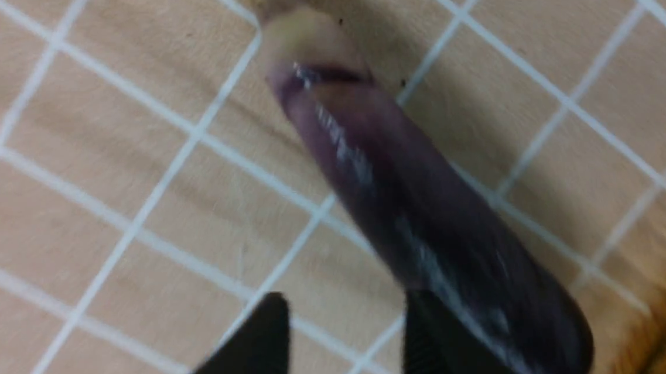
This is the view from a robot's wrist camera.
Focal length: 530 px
depth from camera for the point at (640, 167)
Give it in centimeters. Its depth is about 21.6 centimeters.
I'm trying to tell which is farther from the camera, the point at (625, 220) or the point at (187, 27). The point at (625, 220) is farther.
For this image, determine the depth of the point at (219, 66). Give it in centimeters. About 18.9 centimeters from the camera.
Of the two, the point at (629, 318) and the point at (612, 6), which is closest to the camera? The point at (612, 6) is the nearer one.
How far is the point at (640, 167) away from the point at (458, 129) (centimeters)? Straight line: 7.9 centimeters.
In this picture, how far from the camera is the point at (458, 129) (centimeters)? I'd say 20.5 centimeters.
